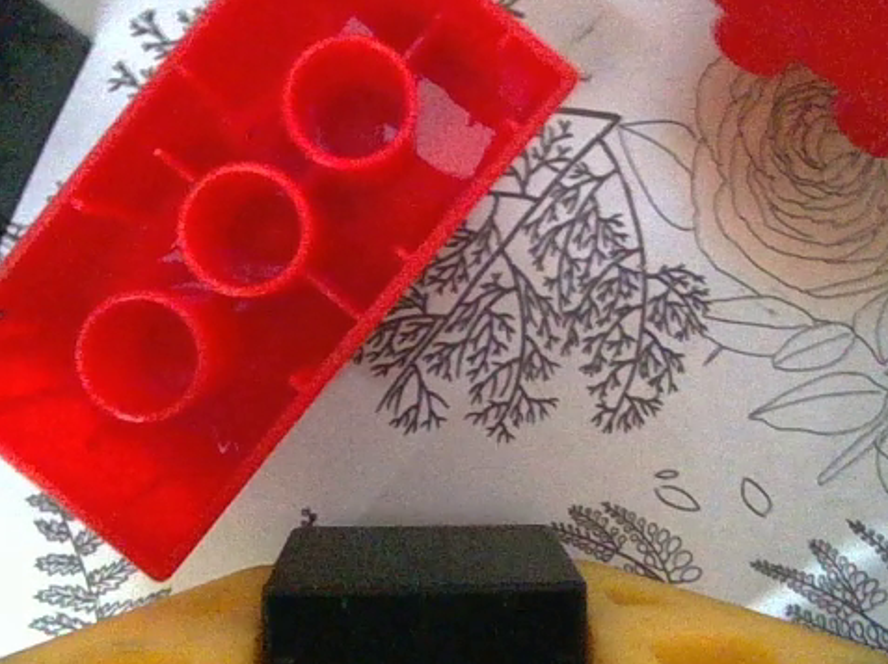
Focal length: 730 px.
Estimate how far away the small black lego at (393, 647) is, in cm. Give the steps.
Actual size ~ 3.3 cm
Opposite edges: (261, 647), (587, 647)
Size in the image = 587 - 261 = 326 px
Distance = focal length * actual size / size in the image = 730 * 3.3 / 326 = 7.4 cm
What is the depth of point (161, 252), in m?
0.09
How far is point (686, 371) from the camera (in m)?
0.09
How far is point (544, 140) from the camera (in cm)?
9.2
